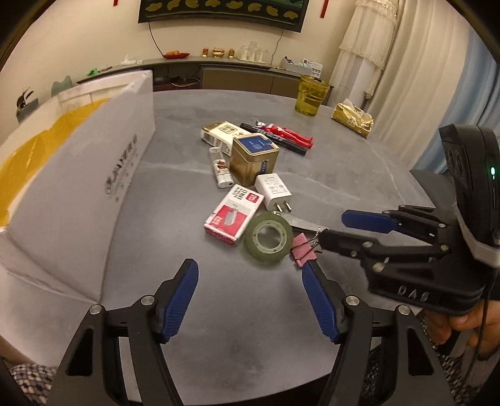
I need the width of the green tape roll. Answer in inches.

1.9 in

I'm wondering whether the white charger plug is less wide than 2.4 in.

Yes

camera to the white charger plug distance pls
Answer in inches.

9.1 in

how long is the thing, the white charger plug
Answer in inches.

1.9 in

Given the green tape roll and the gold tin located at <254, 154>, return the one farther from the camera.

The gold tin

